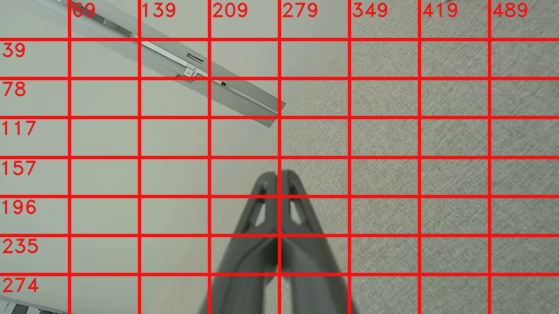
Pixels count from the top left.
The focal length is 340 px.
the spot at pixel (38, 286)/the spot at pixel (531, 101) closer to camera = the spot at pixel (531, 101)
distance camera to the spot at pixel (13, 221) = 911mm
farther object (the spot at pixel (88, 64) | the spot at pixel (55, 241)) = the spot at pixel (55, 241)
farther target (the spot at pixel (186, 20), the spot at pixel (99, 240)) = the spot at pixel (99, 240)
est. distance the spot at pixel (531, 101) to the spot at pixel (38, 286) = 1357mm
